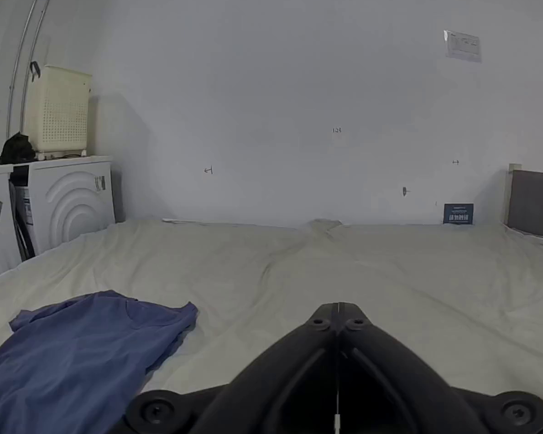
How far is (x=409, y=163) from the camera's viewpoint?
108.9 centimetres

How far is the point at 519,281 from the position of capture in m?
0.461

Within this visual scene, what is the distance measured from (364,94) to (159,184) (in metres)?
1.184

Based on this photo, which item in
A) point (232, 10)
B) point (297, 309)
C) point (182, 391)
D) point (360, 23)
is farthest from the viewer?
point (232, 10)

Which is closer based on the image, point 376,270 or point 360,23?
point 376,270

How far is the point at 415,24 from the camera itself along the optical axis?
909mm

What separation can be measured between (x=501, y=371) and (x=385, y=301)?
304 millimetres

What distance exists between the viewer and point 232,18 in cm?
111.6

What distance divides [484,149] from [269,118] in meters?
1.114

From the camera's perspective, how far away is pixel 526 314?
1.138 ft

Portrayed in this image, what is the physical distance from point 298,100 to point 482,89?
96.9 cm

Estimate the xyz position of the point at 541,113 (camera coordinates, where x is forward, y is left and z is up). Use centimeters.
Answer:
(81.4, -148.7, 56.8)

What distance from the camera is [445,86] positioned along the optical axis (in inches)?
37.56

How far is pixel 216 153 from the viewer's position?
129.0 centimetres

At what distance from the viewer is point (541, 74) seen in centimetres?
74.4

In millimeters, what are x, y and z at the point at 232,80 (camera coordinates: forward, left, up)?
(1192, 227, 672)

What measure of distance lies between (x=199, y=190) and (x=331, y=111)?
2.565ft

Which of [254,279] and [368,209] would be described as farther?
[368,209]

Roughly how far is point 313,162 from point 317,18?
0.744m

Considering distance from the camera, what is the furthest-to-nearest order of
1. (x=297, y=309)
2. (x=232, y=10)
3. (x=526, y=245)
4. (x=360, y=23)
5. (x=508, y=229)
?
(x=232, y=10)
(x=360, y=23)
(x=508, y=229)
(x=526, y=245)
(x=297, y=309)

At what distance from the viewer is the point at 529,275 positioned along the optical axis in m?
0.463

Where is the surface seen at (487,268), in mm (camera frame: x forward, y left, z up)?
(573, -618, -174)

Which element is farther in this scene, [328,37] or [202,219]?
[202,219]
